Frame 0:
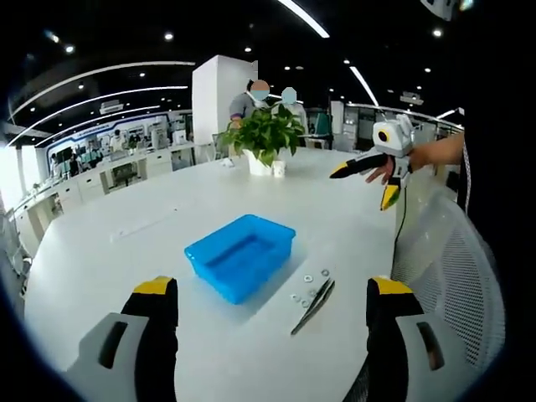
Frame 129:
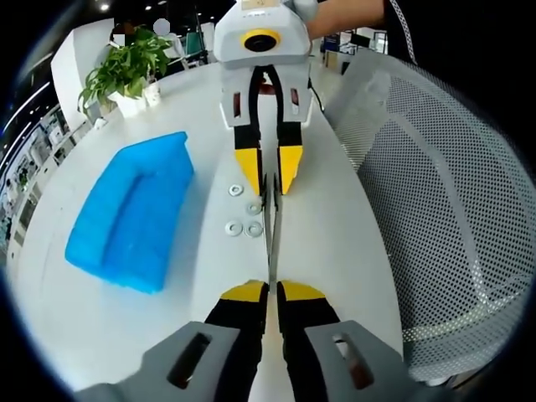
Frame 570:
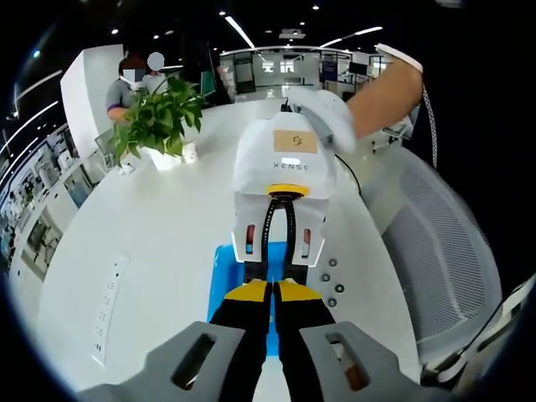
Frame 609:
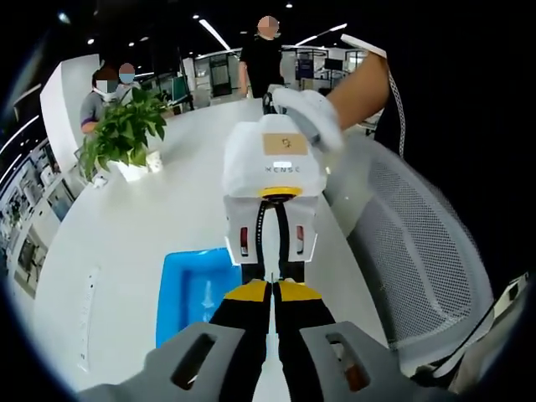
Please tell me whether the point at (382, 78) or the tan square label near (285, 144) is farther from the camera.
the point at (382, 78)

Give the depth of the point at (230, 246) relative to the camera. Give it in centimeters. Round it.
15 centimeters

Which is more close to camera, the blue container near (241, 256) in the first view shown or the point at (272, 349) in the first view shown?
the point at (272, 349) in the first view shown

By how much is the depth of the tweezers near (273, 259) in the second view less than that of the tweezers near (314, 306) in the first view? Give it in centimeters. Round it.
8 centimeters

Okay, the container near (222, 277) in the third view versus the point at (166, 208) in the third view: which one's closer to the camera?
the container near (222, 277) in the third view

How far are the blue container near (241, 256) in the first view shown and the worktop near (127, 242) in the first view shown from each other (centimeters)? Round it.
31 centimeters

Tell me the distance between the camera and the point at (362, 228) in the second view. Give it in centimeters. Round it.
15 centimeters

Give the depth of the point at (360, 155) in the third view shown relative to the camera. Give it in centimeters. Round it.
210 centimeters

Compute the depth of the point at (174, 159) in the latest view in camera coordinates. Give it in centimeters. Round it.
63 centimeters

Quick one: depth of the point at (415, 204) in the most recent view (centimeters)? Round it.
21 centimeters

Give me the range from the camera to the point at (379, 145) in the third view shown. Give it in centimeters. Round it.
227 centimeters

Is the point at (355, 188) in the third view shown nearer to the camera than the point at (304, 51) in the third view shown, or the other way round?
the point at (355, 188) in the third view shown

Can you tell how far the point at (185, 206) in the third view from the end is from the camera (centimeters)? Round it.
17 centimeters

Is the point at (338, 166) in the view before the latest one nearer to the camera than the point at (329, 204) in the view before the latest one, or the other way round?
the point at (329, 204) in the view before the latest one

